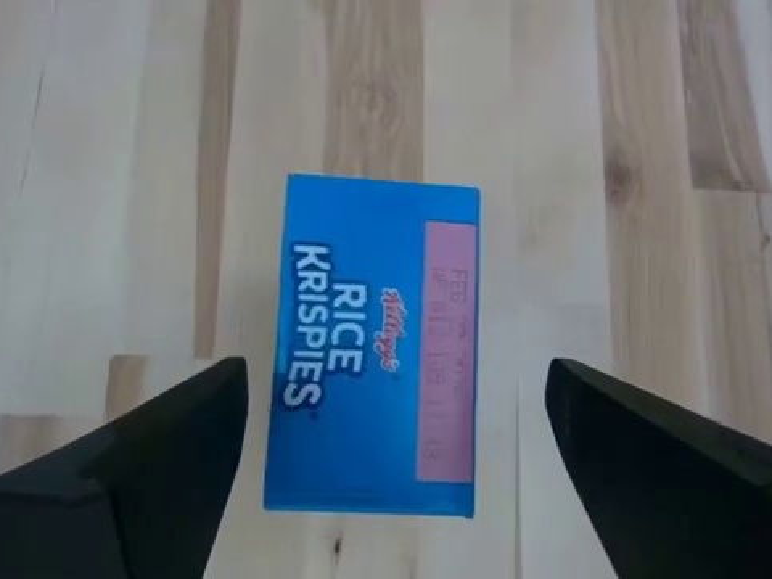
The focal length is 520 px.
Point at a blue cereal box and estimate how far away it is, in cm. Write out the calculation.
Location: (372, 404)
Endpoints: (368, 512), (379, 183)
Apparent size = sqrt((379 - 368)^2 + (512 - 183)^2) = 329 px
Real size ≈ 6.9 cm
Depth = focal length * real size / apparent size = 520 * 6.9 / 329 = 10.9 cm
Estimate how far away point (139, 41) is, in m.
0.248
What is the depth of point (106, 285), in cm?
22.8
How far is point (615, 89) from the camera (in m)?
0.257
